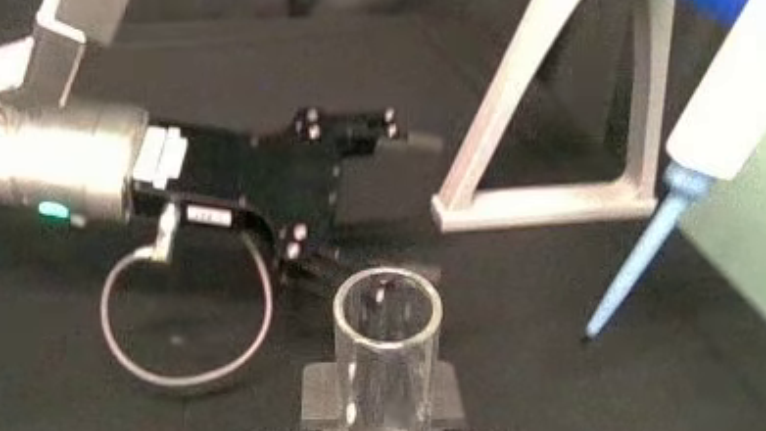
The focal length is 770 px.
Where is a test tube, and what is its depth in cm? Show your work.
Position in the image: (388, 312)
Edge pixels: (341, 404), (430, 404)
Span in pixels = 430 - 341 = 89 px
Real span ≈ 1.6 cm
Depth = focal length * real span / span in pixels = 770 * 1.6 / 89 = 13.8 cm
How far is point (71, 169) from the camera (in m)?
0.350
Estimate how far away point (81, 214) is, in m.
0.363
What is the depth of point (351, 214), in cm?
53.8
